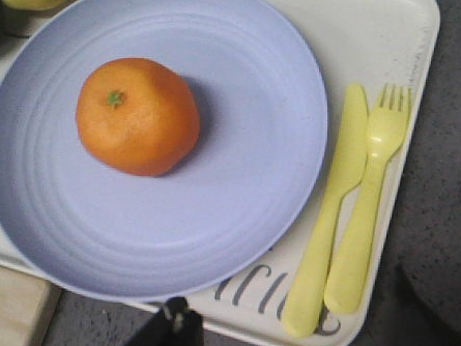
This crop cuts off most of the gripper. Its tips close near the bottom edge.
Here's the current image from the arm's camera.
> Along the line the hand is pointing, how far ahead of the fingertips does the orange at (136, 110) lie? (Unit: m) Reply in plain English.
To be level with the orange at (136, 110), the gripper must still advance 0.183 metres.
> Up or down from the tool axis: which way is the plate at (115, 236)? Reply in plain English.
For pointing at the plate at (115, 236), the required vertical shift in the gripper frame is down.
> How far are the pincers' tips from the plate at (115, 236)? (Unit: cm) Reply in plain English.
The plate at (115, 236) sits 24.3 centimetres from the gripper's fingertips.
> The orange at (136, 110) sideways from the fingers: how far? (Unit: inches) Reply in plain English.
The sideways correction needed to align the end effector with the orange at (136, 110) is 3.3 inches to the left.
